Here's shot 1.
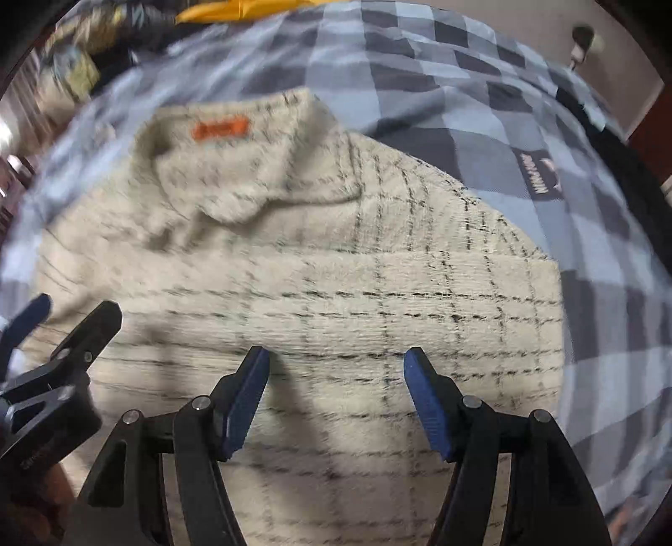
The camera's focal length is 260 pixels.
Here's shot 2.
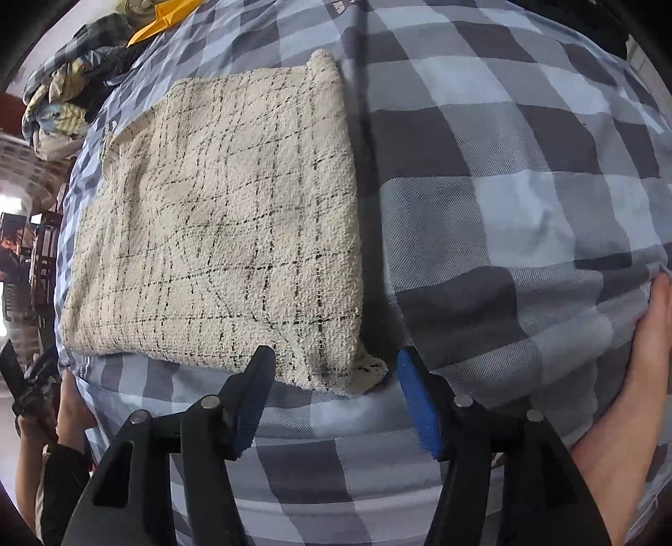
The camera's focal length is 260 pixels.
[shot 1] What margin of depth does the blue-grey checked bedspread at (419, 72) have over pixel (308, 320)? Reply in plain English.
That's about 6 inches.

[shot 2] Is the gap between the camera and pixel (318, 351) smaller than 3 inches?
No.

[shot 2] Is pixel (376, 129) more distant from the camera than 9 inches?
No.

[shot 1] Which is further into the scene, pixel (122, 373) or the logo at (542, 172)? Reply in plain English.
The logo at (542, 172) is deeper.

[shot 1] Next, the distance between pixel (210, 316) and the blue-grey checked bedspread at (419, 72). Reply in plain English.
It's about 17 inches.

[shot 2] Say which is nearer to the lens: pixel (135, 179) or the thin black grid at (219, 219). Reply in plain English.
The thin black grid at (219, 219) is nearer the lens.

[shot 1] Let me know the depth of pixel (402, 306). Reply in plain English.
5 inches, roughly.

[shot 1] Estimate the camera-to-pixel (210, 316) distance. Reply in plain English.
Approximately 5 inches.

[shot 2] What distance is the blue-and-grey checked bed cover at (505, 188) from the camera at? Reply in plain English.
About 5 inches.

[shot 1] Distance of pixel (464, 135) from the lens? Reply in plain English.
That's 9 inches.

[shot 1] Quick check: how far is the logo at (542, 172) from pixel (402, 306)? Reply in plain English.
Around 11 inches.

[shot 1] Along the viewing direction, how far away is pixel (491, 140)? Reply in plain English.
9 inches.

